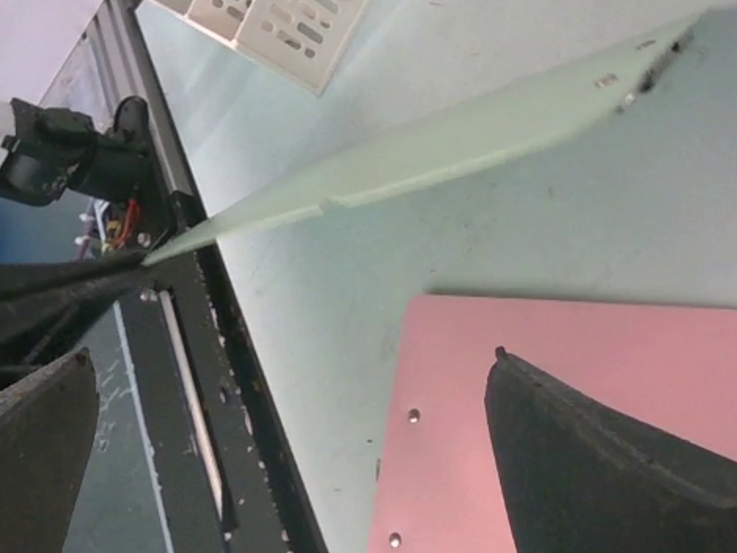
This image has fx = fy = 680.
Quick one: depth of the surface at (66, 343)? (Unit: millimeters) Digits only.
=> 335
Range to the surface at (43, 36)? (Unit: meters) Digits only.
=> 0.848
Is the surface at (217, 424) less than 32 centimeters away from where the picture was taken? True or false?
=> False
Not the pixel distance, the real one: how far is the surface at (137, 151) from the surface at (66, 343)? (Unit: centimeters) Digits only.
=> 36.5
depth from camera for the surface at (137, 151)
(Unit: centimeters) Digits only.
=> 65.6
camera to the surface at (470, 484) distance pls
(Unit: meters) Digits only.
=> 0.374
